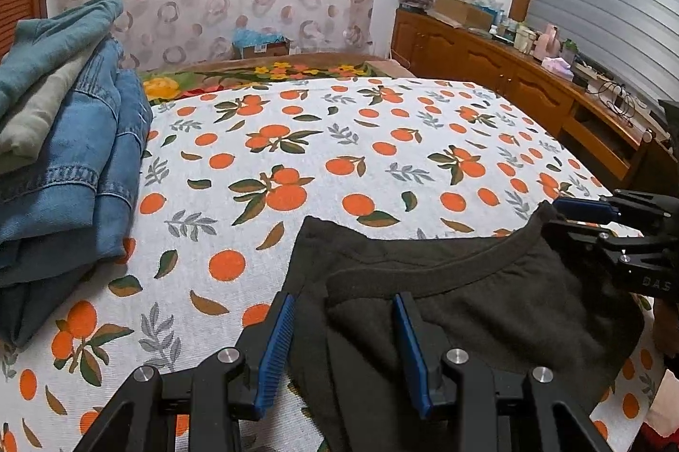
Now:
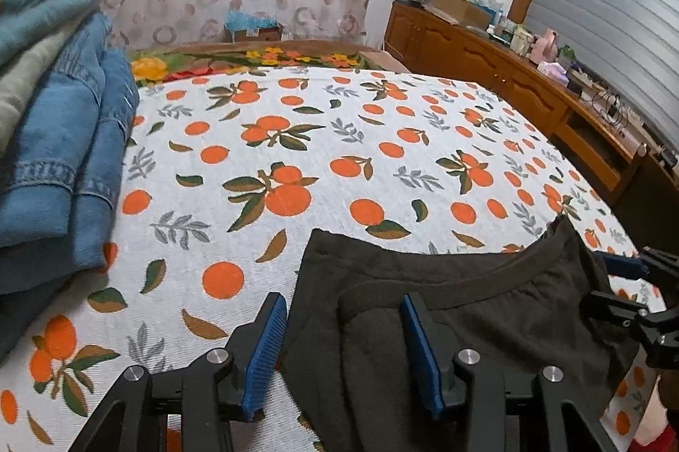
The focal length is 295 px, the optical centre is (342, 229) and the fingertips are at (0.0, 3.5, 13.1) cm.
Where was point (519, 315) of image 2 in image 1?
[508, 297]
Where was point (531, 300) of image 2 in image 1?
[519, 280]
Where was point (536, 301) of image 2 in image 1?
[524, 281]
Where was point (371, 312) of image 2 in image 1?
[359, 301]
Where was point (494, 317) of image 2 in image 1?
[482, 301]
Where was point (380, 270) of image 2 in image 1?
[368, 255]
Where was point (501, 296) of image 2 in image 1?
[488, 278]
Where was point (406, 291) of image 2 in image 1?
[395, 283]
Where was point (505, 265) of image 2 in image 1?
[491, 247]
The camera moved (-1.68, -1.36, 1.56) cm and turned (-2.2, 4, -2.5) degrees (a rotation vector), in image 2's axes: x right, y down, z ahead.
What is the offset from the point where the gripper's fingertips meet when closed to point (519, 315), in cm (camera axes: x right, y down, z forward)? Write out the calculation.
Match in image 1: (508, 297)
Lens distortion: too large to triangulate
Estimated depth ≈ 12.4 cm
Right of the camera ≈ 8.9 cm
Down from the camera ≈ 4.3 cm
Offset = (right, down, depth) − fingertips = (8.9, 4.3, 12.4) − (0.0, 3.5, 13.1) = (8.9, 0.8, -0.7) cm
Would the fingertips close on that exact spot? no
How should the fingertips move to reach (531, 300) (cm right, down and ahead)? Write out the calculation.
Match in image 1: (519, 280)
Lens distortion: too large to triangulate
Estimated depth ≈ 12.9 cm
Right of the camera ≈ 10.0 cm
Down from the camera ≈ 3.7 cm
Offset = (right, down, depth) − fingertips = (10.0, 3.7, 12.9) − (0.0, 3.5, 13.1) = (10.0, 0.2, -0.2) cm
Would the fingertips close on that exact spot? no
